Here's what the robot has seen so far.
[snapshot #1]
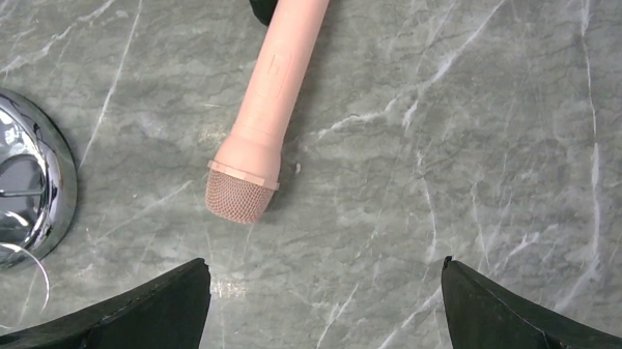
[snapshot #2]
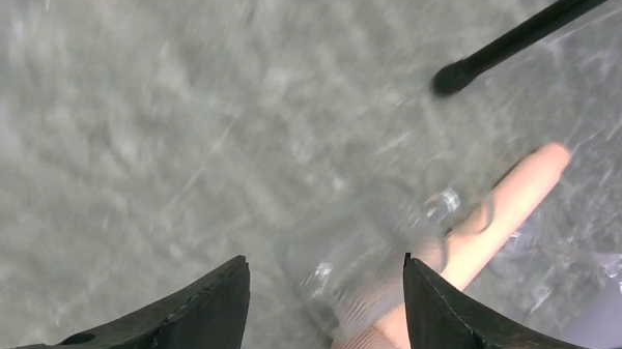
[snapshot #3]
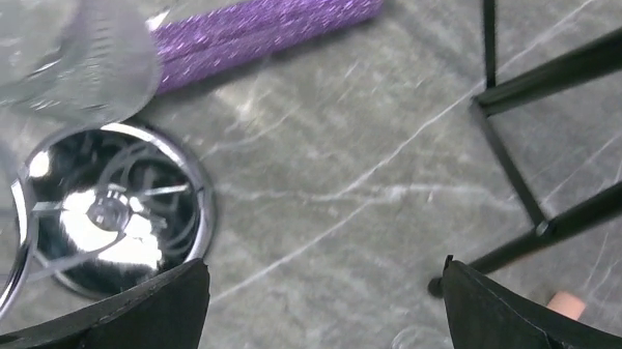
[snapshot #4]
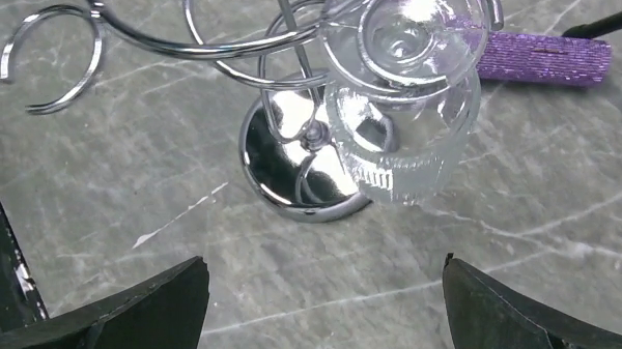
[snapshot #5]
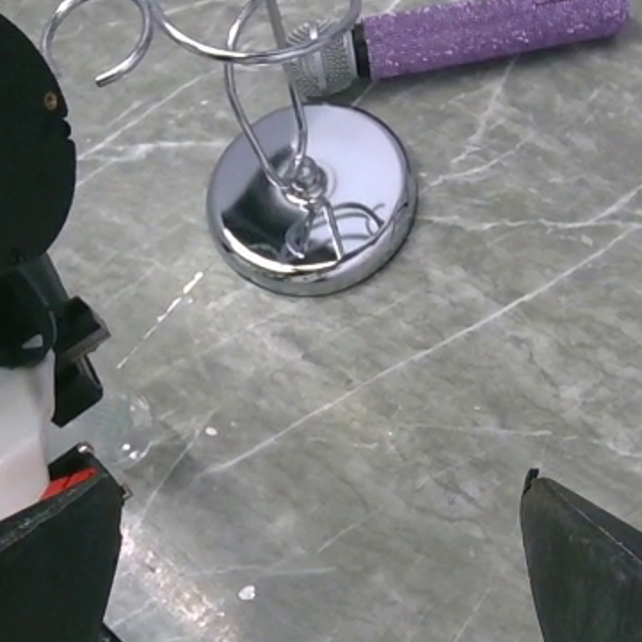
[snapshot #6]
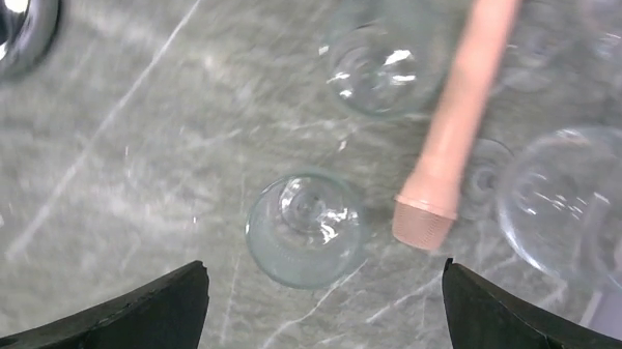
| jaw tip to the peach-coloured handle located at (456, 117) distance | 19.9 cm. |
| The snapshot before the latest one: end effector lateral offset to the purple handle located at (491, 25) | 10.4 cm to the right. |
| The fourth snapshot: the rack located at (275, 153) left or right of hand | Left. |
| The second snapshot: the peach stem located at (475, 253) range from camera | 27.4 cm. |
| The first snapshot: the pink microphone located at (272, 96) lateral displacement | 4.0 cm to the left. |
